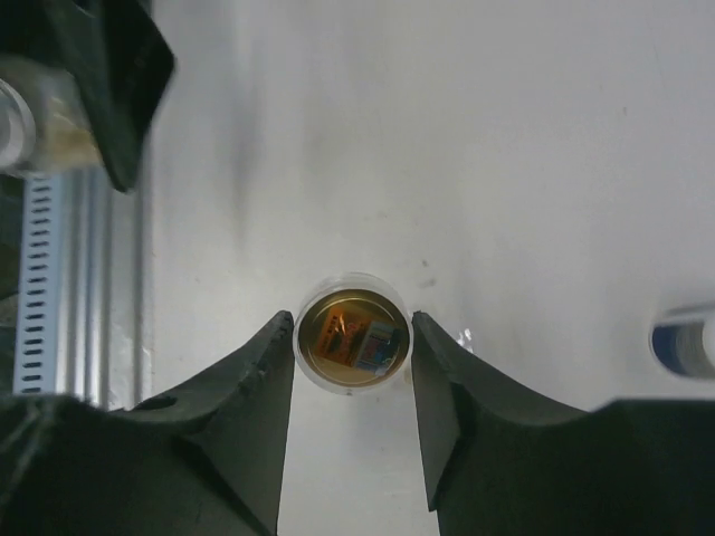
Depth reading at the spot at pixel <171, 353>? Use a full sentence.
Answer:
Seen from the camera, the spot at pixel <171, 353> lies at a depth of 35.9 cm.
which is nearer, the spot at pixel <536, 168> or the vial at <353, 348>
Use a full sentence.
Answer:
Depth-wise, of the spot at pixel <536, 168> and the vial at <353, 348>, the nearer is the vial at <353, 348>.
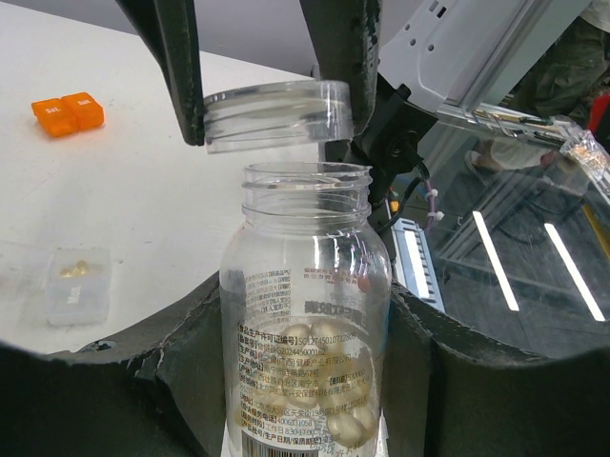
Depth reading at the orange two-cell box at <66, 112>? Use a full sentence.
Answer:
Seen from the camera, the orange two-cell box at <66, 112> lies at a depth of 38.5 cm.
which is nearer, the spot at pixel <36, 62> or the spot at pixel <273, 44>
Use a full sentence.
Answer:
Depth-wise, of the spot at pixel <36, 62> and the spot at pixel <273, 44>, the nearer is the spot at pixel <36, 62>.
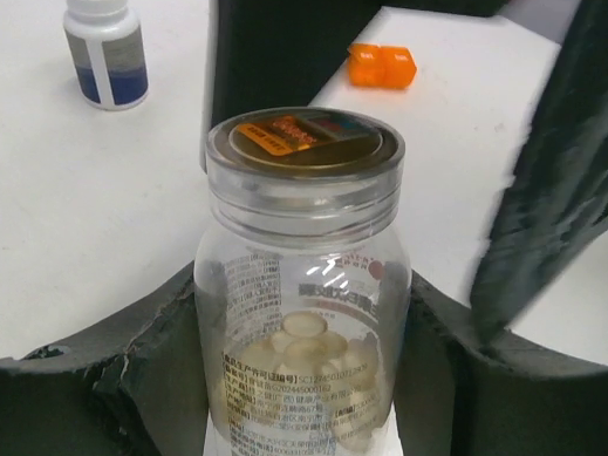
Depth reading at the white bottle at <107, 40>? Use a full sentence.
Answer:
Seen from the camera, the white bottle at <107, 40> lies at a depth of 30.4 cm.
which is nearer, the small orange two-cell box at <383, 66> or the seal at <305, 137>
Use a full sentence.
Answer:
Depth-wise, of the small orange two-cell box at <383, 66> and the seal at <305, 137>, the nearer is the seal.
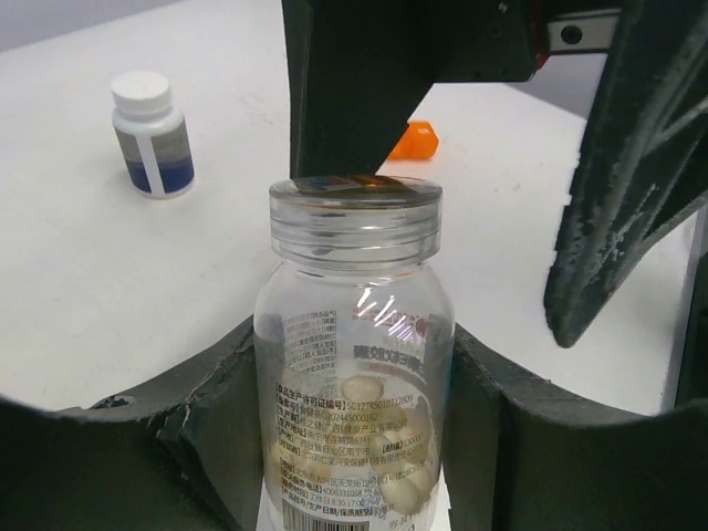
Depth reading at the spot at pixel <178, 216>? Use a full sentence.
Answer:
Seen from the camera, the spot at pixel <178, 216> lies at a depth of 34.9 cm.
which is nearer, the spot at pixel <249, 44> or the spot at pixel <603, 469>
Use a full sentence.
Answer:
Depth-wise, of the spot at pixel <249, 44> and the spot at pixel <603, 469>, the nearer is the spot at pixel <603, 469>.
